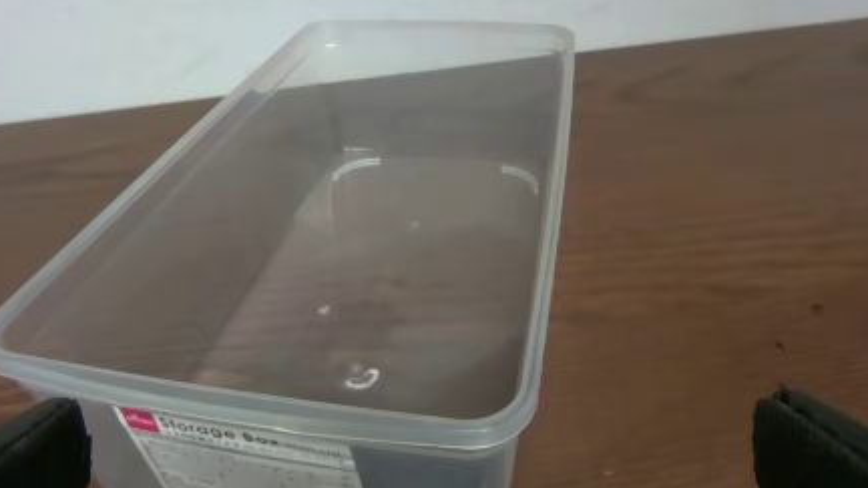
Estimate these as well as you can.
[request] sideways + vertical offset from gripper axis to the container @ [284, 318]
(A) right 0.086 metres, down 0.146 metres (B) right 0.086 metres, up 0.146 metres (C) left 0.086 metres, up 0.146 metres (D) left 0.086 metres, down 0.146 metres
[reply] D
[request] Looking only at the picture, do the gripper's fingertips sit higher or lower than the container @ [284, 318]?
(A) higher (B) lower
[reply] B
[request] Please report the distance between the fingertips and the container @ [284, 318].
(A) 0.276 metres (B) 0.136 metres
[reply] A
